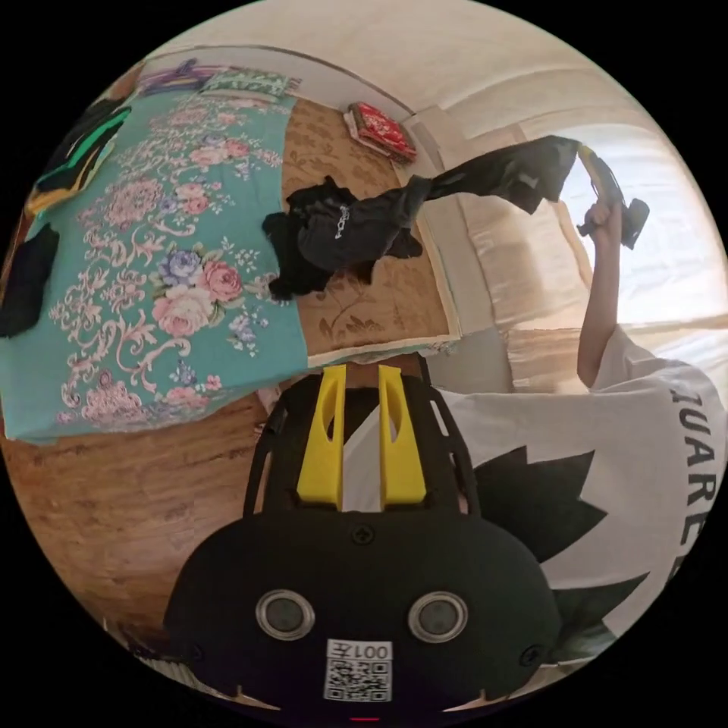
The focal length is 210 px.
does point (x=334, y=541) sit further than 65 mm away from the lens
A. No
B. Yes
A.

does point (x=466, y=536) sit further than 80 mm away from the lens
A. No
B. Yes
A.

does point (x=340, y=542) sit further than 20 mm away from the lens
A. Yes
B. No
A.

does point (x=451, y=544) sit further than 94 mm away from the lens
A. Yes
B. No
B.

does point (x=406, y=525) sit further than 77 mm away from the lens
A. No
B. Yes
A.

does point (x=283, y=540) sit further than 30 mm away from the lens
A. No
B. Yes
B.

